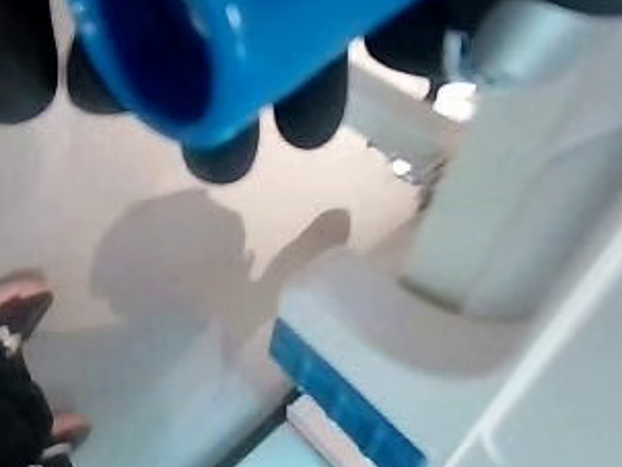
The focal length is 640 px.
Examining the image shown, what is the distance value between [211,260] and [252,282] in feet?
0.559

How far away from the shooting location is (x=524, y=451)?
32.5 centimetres

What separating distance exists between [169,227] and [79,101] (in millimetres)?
803

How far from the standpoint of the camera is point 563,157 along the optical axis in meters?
0.277

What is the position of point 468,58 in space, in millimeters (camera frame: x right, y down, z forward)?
(23, -26, 100)

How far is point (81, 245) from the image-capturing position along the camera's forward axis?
30.64 inches

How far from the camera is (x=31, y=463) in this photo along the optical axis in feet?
2.173

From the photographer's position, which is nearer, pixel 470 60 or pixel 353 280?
pixel 470 60

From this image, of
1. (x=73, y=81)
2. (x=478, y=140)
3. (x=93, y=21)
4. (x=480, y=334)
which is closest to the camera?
(x=93, y=21)

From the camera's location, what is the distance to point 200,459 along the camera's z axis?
1514 mm

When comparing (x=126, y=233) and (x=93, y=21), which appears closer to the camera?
(x=93, y=21)

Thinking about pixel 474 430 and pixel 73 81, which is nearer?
pixel 73 81

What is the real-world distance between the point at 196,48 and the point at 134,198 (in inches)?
29.35

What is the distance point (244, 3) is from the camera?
2.84 inches

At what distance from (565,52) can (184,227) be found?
87.0 cm

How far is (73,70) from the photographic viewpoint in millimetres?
112

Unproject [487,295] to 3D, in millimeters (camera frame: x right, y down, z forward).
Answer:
(85, 29, 345)

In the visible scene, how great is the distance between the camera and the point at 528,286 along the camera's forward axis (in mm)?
323

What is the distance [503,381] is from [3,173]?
52.6 cm

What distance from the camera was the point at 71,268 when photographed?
78.8 centimetres

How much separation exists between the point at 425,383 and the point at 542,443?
2.15 inches

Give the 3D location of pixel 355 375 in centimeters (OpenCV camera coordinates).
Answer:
(2.2, 7.8, 37.5)

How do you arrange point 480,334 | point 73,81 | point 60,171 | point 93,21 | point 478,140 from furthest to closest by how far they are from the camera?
point 60,171, point 480,334, point 478,140, point 73,81, point 93,21
